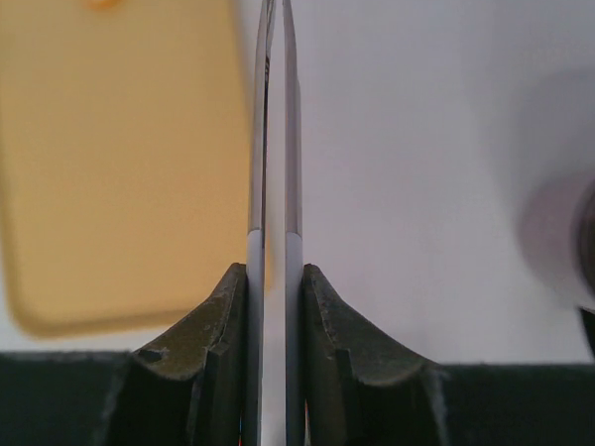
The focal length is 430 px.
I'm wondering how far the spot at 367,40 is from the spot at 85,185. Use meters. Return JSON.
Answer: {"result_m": 0.241}
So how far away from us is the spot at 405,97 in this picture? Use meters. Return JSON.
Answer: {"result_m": 0.297}
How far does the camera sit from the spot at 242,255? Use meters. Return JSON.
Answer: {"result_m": 0.314}
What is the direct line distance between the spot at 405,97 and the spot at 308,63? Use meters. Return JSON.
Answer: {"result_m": 0.072}
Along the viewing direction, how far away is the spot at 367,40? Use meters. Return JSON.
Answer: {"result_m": 0.300}
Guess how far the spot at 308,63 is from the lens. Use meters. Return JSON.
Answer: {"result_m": 0.306}
